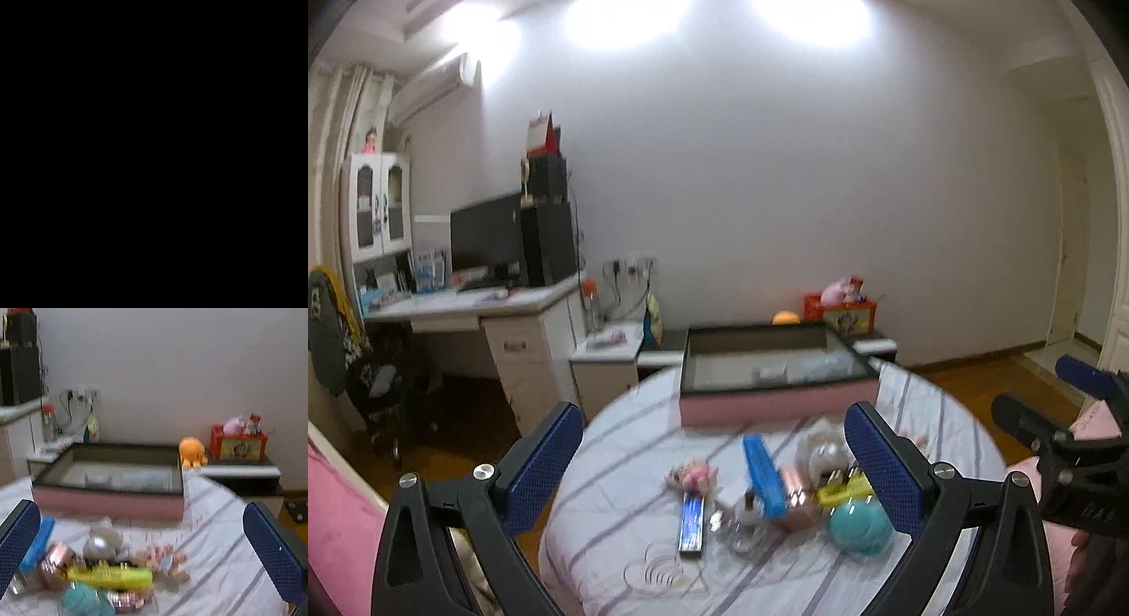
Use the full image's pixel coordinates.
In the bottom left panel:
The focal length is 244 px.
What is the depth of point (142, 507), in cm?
39.4
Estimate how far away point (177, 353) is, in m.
1.412
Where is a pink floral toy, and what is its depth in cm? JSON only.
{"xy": [165, 560], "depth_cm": 27.3}
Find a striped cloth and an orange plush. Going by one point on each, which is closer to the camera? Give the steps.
Striped cloth: pixel (224, 562), depth ≈ 28.9 cm
Orange plush: pixel (190, 454), depth ≈ 128.0 cm
Comparison: 28.9 < 128.0
Closer: striped cloth
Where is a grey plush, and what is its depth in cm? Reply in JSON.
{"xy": [103, 543], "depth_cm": 29.5}
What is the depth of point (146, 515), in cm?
39.8
